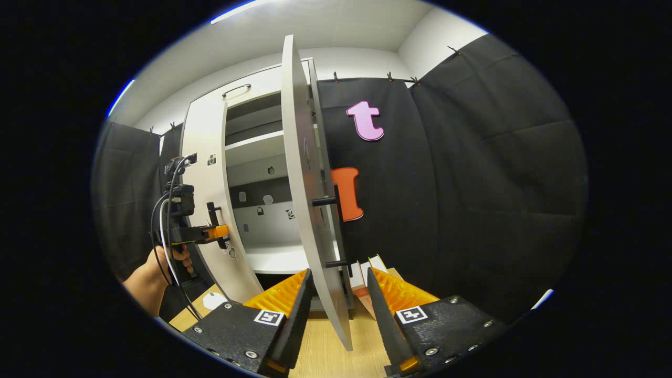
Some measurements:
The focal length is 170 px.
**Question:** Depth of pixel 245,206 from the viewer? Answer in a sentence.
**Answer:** The z-distance from the camera to pixel 245,206 is 25.9 inches.

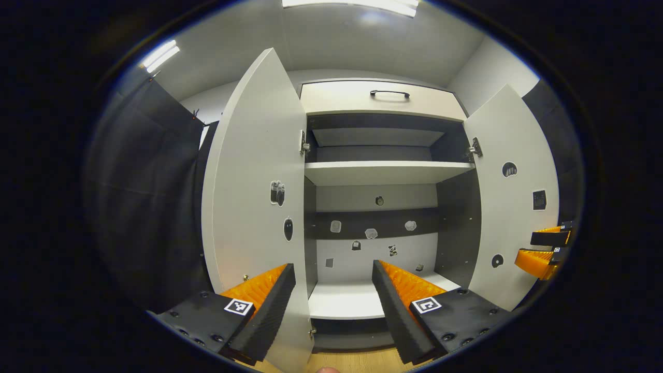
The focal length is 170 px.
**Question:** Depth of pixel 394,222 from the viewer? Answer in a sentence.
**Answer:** The z-distance from the camera to pixel 394,222 is 22.8 inches.

